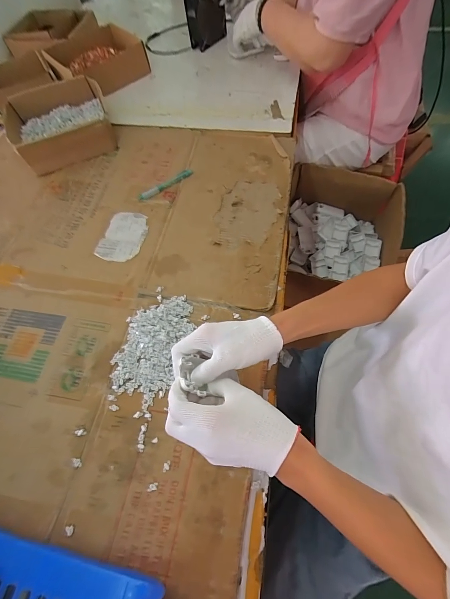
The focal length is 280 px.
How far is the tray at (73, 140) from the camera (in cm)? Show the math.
Opposite edges: (8, 140), (104, 108)
Actual size ≈ 23.4 cm
Size in the image = √((104 − 8)² + (140 − 108)²) = 101 px
Depth = focal length × actual size / size in the image = 280 × 23.4 / 101 = 64.9 cm
